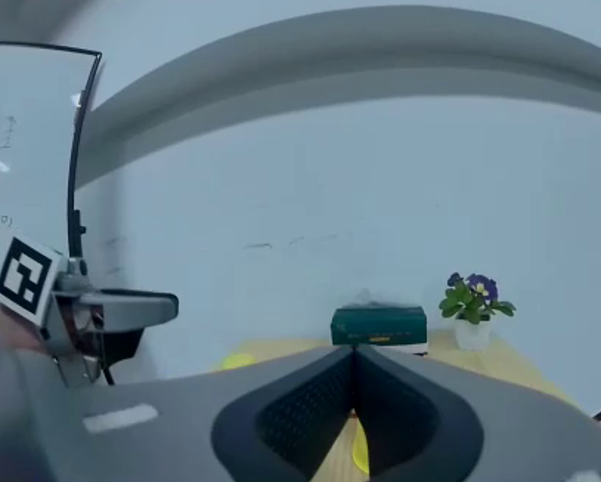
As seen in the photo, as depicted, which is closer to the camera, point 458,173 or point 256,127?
point 458,173

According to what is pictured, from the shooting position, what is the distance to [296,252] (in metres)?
0.555

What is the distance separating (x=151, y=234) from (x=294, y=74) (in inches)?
25.36

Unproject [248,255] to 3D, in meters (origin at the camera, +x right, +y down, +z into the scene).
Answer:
(-0.135, 0.036, 0.591)

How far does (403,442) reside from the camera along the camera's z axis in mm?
60

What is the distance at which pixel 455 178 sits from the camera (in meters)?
0.441

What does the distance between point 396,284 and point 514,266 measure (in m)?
0.326

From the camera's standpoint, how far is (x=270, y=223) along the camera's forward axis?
1.876 ft

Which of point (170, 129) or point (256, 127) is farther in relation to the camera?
point (170, 129)

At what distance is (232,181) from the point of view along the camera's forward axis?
60.1 centimetres

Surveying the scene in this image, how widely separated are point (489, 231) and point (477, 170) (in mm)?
159

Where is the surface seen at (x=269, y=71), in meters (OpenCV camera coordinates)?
(-0.112, -0.485, 0.567)

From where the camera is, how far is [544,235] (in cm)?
36.8

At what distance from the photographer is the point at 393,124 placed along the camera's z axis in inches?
18.91

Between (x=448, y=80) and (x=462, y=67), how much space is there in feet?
0.255

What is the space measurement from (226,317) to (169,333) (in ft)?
0.827

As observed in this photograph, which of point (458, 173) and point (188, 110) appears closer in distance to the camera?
point (458, 173)

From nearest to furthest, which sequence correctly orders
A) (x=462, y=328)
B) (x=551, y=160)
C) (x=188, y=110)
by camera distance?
(x=462, y=328) < (x=551, y=160) < (x=188, y=110)

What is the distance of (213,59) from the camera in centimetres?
49.7

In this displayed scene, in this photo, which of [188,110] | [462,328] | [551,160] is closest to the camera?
[462,328]

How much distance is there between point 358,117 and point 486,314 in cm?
52.7

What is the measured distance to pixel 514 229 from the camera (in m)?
0.396

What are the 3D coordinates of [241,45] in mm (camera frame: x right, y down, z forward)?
(-174, -478, 458)
